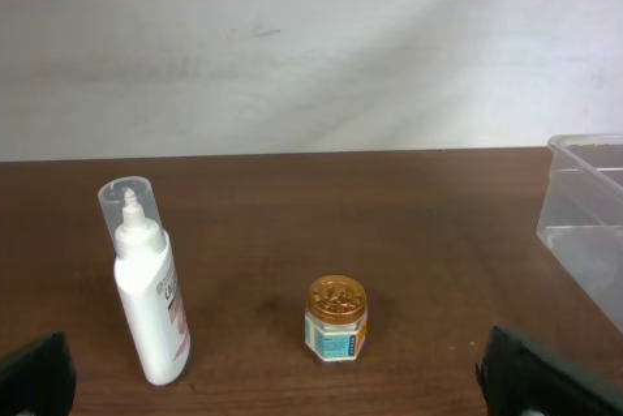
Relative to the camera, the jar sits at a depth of twenty-eight centimetres.
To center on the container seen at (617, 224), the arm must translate right.
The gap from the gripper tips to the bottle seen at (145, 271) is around sixteen centimetres.
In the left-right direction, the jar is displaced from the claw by four centimetres right.
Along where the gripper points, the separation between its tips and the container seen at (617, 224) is twenty centimetres.
